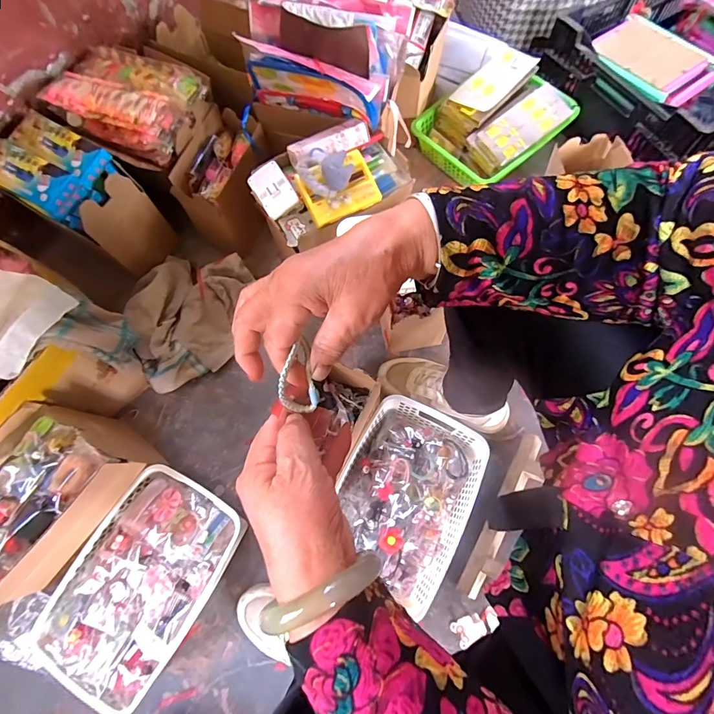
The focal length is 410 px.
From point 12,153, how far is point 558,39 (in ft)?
3.573

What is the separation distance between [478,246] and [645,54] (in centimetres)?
102.0

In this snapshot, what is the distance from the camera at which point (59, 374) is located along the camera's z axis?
0.587 metres

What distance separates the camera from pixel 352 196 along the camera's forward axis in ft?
2.125

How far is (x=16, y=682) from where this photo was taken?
63.4 centimetres

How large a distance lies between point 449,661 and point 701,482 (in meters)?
0.165

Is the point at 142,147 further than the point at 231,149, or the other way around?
the point at 231,149

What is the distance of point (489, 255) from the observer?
0.262m

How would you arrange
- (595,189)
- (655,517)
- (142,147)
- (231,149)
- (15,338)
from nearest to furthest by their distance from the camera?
(655,517)
(595,189)
(15,338)
(142,147)
(231,149)

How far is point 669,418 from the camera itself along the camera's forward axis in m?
0.219

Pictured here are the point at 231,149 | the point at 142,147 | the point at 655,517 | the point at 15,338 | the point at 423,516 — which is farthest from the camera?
the point at 231,149

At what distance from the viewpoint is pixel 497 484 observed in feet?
2.344

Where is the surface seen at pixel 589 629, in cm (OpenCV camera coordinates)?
(12.2, 14.3, 21.3)

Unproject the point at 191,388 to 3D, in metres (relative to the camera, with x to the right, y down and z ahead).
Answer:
(-0.319, 0.061, 0.787)

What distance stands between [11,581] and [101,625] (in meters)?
0.134

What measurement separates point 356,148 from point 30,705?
1.013 meters

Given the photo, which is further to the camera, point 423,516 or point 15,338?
point 423,516

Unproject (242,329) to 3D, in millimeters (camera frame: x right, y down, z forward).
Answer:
(-76, -18, 271)

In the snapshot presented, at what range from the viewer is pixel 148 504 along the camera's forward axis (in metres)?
0.639

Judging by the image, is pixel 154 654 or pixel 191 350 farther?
pixel 191 350

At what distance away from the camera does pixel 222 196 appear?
0.755m

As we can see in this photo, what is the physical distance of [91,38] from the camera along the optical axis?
81.1cm

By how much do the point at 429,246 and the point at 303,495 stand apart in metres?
0.167
